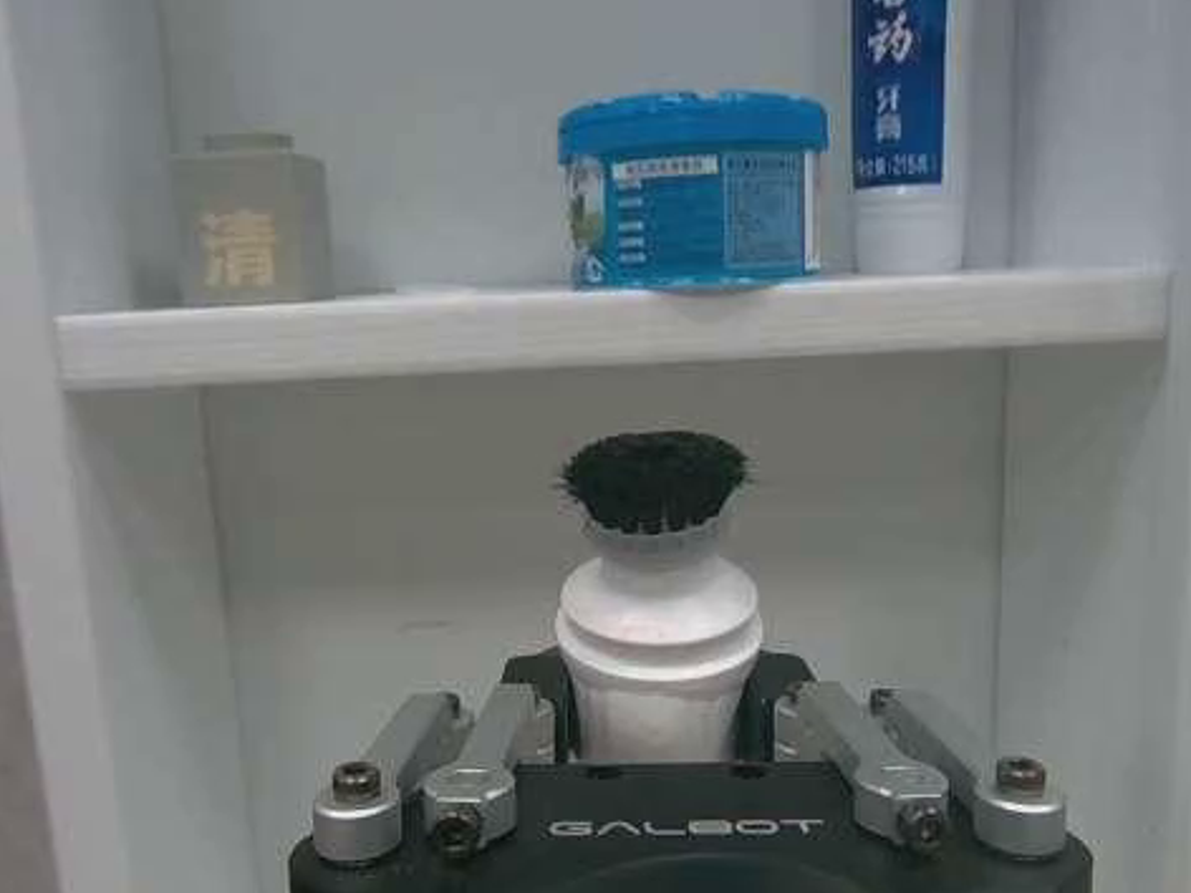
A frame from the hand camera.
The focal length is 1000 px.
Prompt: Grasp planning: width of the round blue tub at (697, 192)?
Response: 59 mm

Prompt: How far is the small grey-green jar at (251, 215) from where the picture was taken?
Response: 261 mm

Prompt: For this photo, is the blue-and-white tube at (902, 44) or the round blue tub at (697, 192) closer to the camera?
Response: The round blue tub

